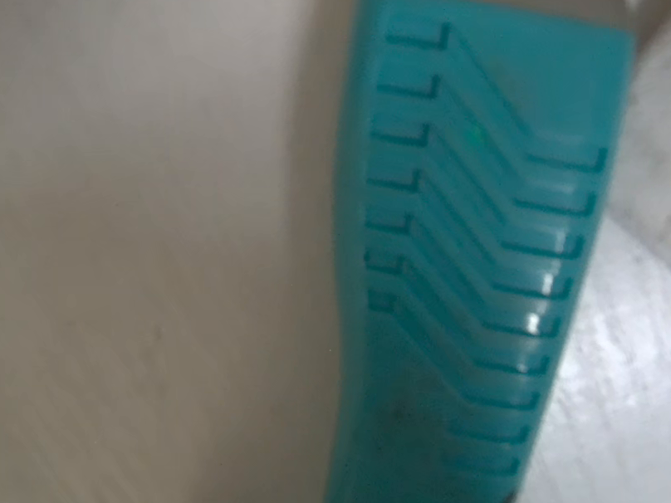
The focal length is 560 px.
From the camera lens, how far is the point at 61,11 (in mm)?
73

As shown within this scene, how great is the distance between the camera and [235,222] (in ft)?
0.262

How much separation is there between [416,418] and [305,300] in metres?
0.023

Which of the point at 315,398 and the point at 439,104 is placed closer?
the point at 439,104

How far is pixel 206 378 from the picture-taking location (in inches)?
3.42

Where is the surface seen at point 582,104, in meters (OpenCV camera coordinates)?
(0.029, -0.016, 0.064)

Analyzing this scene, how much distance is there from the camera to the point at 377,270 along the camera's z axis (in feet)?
0.234

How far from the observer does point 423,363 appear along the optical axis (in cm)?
7.4

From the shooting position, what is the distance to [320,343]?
85 millimetres

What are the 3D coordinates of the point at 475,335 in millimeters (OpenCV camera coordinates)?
(18, 10, 72)

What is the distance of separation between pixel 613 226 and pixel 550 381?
0.073 feet

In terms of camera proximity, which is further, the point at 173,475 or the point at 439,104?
the point at 173,475

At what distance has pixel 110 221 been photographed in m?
0.080

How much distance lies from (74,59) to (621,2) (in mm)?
69

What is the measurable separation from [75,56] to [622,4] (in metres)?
0.069

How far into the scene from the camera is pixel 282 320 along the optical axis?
84 mm

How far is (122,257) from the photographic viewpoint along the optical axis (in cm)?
8.2

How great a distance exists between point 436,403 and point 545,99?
3.9 centimetres

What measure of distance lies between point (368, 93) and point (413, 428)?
0.140 feet

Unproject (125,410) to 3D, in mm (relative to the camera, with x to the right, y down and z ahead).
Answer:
(-33, 24, 89)
